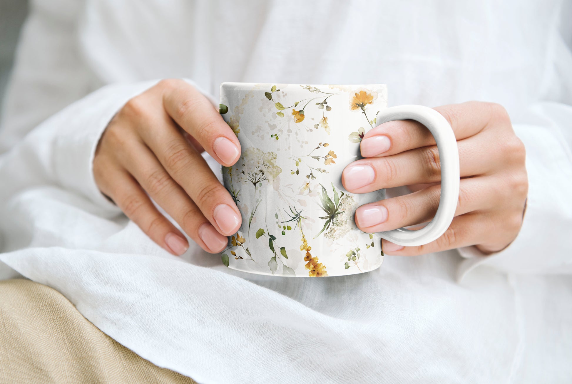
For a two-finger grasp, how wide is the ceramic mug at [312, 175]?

approximately 9.4 centimetres

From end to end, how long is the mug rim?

approximately 8.2 centimetres

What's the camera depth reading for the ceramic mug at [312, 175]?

approximately 23.1 centimetres

